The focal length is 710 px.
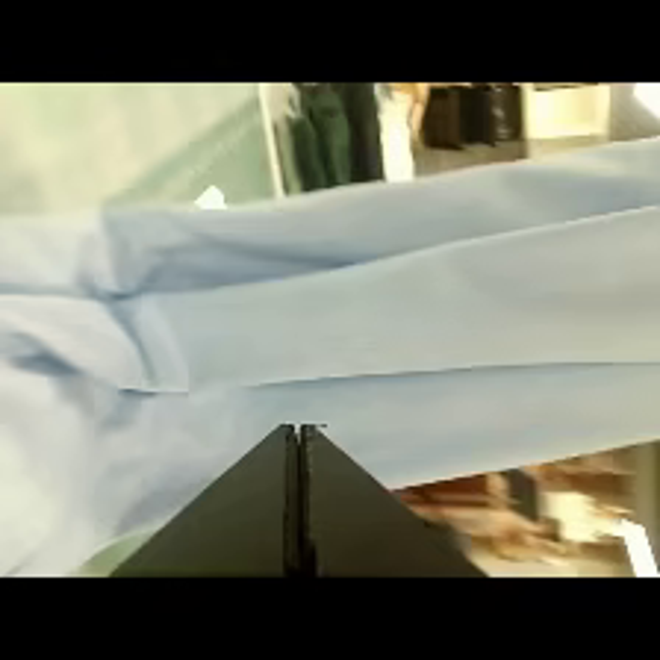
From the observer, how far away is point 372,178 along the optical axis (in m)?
0.976

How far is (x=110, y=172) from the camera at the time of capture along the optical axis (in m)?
0.380

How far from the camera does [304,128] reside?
0.697 meters

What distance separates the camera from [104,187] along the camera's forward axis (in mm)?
374

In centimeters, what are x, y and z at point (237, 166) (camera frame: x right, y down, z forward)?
(-5.7, -14.1, 57.0)

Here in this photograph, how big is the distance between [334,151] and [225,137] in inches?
7.66

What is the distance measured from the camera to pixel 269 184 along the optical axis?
0.652 m

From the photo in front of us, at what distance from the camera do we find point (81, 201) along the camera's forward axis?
0.353m

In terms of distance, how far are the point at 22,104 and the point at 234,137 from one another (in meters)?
0.272

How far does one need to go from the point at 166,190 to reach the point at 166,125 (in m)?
0.041

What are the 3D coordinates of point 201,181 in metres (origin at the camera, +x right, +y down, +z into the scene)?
(-0.075, -0.113, 0.500)

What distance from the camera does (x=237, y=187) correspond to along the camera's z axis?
569 millimetres

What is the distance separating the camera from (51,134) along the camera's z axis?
12.92 inches

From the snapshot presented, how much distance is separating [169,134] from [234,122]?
5.02 inches

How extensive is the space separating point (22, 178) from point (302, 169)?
1.447ft

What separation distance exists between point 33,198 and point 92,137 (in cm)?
6.3

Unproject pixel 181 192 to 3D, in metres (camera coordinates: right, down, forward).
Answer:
(-0.083, -0.098, 0.467)

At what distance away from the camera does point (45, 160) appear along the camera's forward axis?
1.063 ft
